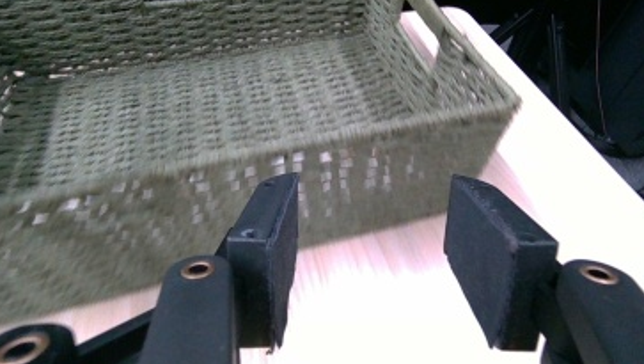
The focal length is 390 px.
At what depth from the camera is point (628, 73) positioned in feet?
3.464

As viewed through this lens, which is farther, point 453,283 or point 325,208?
point 453,283

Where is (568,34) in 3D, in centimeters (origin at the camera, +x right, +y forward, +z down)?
(79.9, 120.6, -47.7)

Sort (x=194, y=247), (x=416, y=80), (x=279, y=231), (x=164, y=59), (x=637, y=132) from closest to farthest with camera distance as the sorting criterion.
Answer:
(x=279, y=231) < (x=194, y=247) < (x=416, y=80) < (x=164, y=59) < (x=637, y=132)

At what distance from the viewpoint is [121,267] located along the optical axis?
244 mm

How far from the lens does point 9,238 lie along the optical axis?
196mm

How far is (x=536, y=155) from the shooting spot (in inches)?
13.77

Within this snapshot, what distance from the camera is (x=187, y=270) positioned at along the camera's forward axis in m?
0.067

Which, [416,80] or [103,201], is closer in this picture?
[103,201]

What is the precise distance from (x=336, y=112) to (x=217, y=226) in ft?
0.621

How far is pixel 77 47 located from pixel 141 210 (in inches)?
10.70

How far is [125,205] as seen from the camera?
0.652 feet

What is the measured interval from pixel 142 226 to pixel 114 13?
0.256m

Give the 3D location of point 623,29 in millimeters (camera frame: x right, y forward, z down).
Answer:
(846, 1039, -428)

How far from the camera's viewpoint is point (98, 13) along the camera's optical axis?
0.362 metres

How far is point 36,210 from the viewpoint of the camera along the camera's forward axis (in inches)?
7.31

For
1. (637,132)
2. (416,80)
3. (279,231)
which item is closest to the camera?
(279,231)

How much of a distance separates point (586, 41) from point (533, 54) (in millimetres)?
163

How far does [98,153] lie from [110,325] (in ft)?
0.524

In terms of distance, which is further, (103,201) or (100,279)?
(100,279)

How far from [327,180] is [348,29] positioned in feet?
0.944

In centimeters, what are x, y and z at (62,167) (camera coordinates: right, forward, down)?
(-22.3, 33.8, -1.2)

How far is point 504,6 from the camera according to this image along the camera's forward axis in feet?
4.457
